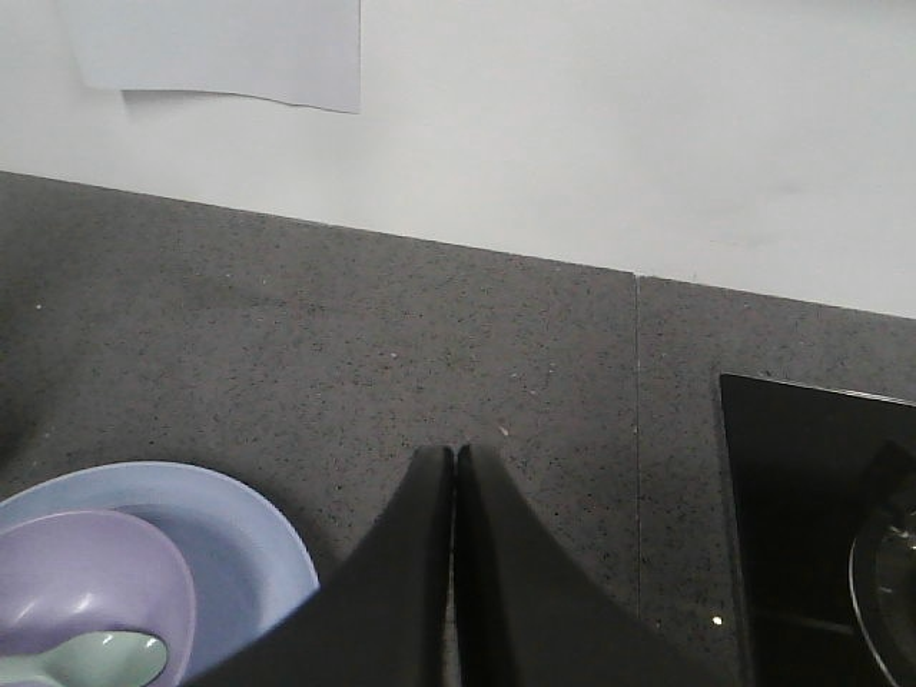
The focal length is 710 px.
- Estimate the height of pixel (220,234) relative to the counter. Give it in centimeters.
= 0.0
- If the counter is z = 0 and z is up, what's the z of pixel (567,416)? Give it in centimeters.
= 0.0
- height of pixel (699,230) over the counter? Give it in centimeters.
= 5.1
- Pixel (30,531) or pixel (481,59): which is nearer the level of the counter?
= pixel (30,531)
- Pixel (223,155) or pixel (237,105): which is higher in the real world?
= pixel (237,105)
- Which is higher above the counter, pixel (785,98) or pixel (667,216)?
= pixel (785,98)
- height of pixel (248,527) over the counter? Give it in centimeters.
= 2.0
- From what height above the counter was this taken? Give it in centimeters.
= 38.4
